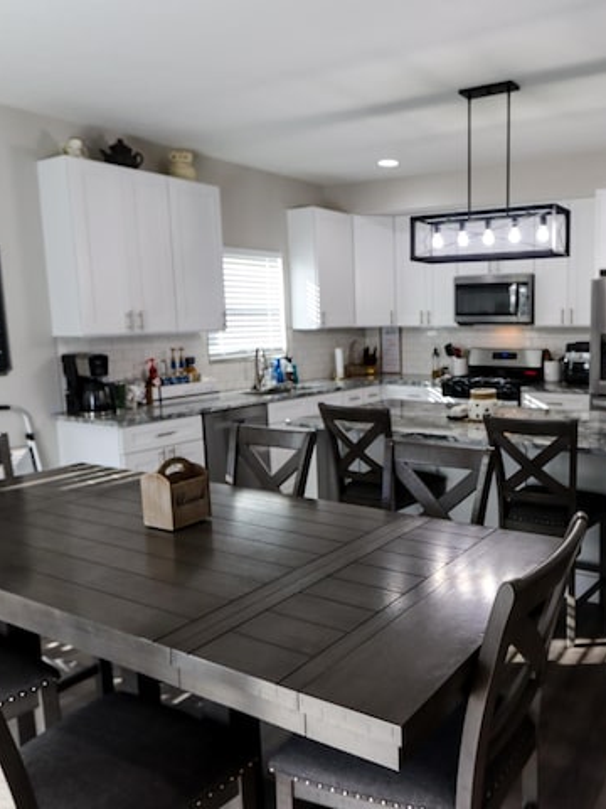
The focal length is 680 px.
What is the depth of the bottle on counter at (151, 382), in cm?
463.9
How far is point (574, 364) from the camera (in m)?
5.53
